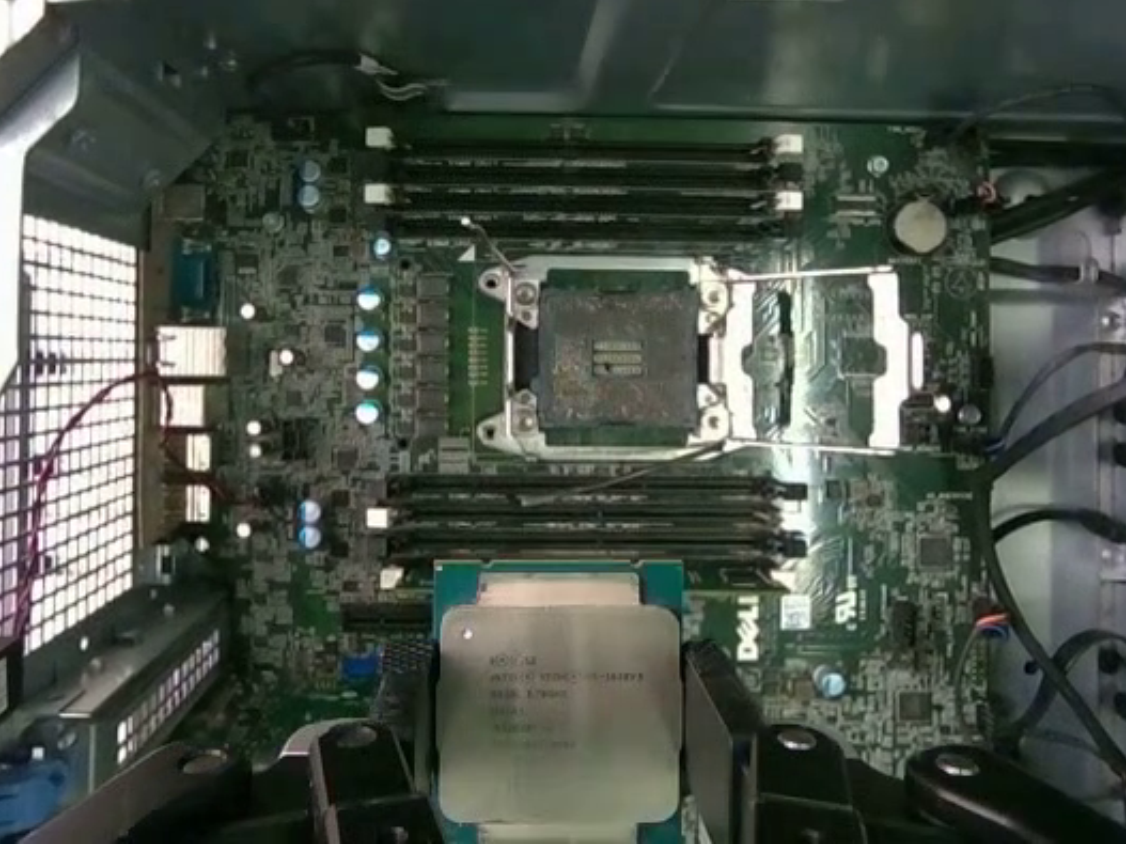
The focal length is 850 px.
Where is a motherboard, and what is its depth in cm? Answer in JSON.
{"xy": [522, 340], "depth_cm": 31.4}
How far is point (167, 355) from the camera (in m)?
0.283
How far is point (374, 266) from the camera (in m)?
0.315
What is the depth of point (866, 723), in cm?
31.6
